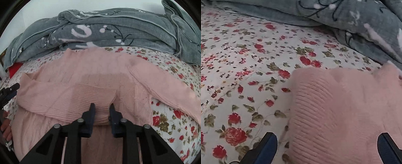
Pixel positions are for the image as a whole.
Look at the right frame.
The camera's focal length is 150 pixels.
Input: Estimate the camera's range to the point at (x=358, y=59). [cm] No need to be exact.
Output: Roughly 33 cm.
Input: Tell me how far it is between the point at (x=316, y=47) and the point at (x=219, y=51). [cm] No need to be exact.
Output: Close to 20 cm.
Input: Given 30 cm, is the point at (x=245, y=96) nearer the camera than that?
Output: Yes
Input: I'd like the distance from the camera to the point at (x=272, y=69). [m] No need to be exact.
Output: Close to 0.22 m.
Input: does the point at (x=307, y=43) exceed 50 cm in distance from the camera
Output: No
